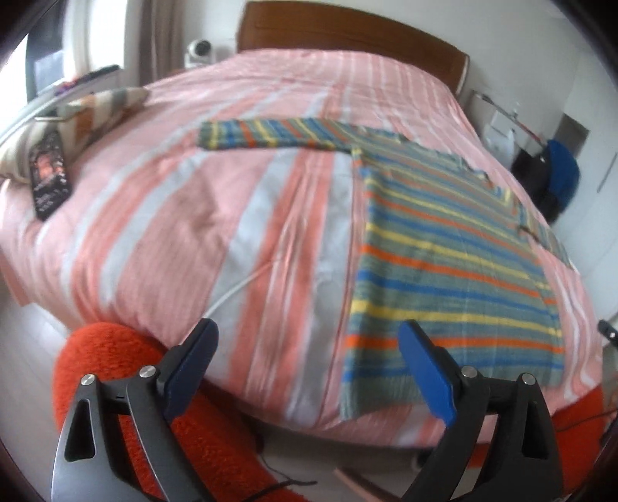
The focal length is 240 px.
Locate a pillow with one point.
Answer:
(96, 112)

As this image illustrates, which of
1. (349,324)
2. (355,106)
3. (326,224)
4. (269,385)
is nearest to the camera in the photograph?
(269,385)

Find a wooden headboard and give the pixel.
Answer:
(347, 30)

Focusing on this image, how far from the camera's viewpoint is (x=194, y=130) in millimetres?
326

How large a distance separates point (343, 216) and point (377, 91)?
1089 mm

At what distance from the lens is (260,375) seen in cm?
15.3

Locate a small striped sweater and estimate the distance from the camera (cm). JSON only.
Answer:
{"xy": [443, 247], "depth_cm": 23.5}

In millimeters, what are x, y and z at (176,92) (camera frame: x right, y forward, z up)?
(-376, 498, 473)

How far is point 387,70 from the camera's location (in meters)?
1.11

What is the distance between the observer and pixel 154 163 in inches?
9.90

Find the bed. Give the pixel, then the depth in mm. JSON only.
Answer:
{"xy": [162, 216], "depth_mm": 199}

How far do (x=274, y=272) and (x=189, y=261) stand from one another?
0.07 meters

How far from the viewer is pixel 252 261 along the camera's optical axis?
19.4 centimetres

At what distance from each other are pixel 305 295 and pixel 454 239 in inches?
7.74

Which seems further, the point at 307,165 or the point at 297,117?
the point at 297,117

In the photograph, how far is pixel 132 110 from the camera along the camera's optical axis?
0.36 metres

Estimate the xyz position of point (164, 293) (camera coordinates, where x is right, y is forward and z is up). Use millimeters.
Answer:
(-110, 161, -30)

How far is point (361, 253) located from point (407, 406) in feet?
0.47

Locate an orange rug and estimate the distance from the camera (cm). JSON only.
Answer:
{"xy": [115, 370], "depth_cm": 10.6}

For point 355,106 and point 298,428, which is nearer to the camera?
point 298,428

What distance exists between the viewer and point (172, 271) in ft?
0.56

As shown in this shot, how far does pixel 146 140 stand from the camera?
0.29 meters
